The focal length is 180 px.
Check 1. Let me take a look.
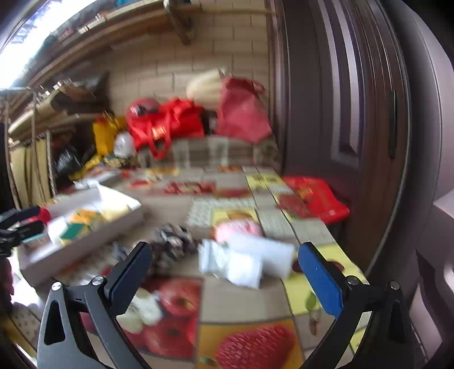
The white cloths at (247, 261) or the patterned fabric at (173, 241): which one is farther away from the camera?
The patterned fabric.

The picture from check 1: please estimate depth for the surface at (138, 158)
Around 858 millimeters.

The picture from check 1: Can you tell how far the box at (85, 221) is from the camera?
Around 270 millimeters.

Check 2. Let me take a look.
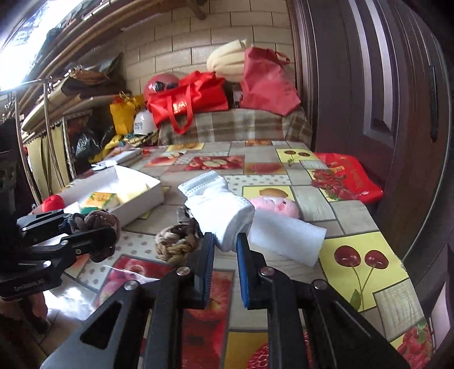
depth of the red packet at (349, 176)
Around 546 millimeters.

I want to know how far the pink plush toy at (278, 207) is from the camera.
Around 217 millimeters.

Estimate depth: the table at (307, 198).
Around 295 millimeters.

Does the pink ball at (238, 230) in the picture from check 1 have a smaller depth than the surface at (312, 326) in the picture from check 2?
Nope.

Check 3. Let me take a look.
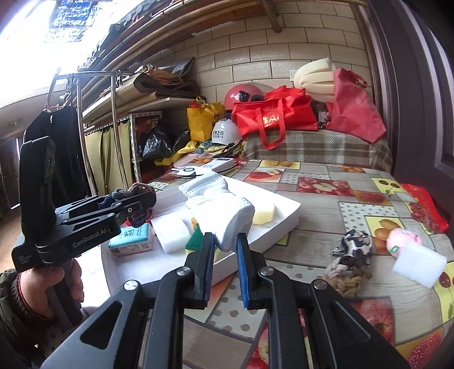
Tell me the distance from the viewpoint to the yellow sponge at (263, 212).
Around 292 millimeters.

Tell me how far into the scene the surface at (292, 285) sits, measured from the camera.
Around 72 millimeters.

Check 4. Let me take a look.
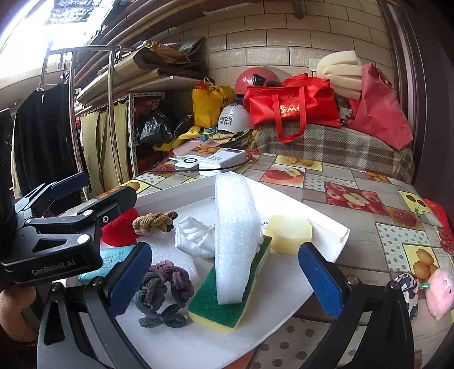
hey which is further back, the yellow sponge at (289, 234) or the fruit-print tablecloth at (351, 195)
The fruit-print tablecloth.

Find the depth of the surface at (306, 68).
Around 730 millimeters.

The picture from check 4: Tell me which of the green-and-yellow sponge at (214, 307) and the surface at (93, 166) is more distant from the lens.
The surface at (93, 166).

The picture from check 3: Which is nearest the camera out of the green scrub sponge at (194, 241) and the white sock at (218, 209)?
The white sock.

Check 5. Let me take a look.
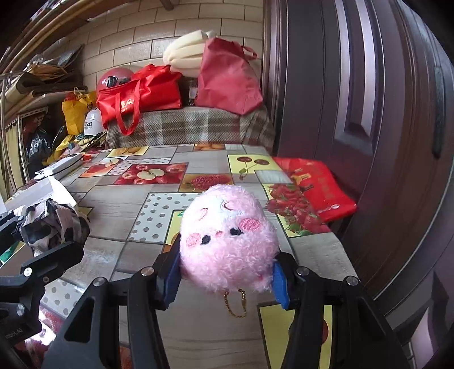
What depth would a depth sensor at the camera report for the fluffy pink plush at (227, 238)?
Around 85 millimeters.

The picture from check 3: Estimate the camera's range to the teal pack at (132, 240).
Around 233 millimeters.

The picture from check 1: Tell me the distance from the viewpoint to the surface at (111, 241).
Around 271 millimeters.

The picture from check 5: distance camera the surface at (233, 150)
Around 512 millimeters.

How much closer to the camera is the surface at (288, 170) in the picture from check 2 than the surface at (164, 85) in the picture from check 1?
593 millimeters.

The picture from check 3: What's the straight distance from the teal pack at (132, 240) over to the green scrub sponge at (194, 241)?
Around 100 millimeters.

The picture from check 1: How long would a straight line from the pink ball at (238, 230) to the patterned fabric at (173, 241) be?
Around 98 millimeters.

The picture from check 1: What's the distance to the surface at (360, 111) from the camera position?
Around 425 millimeters.

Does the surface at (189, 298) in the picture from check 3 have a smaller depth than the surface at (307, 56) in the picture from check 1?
Yep.

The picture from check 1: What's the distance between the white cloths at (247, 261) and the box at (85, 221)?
Around 322 millimeters.

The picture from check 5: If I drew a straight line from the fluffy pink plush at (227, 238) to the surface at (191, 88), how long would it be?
Around 848 millimeters.

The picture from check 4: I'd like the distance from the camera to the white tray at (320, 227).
Around 201 millimeters.

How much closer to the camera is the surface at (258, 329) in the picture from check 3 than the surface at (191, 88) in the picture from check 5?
596 millimeters.

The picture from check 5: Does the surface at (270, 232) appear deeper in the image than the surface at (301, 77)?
Nope.

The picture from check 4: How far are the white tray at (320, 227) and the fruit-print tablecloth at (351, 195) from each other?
Around 212 millimeters.

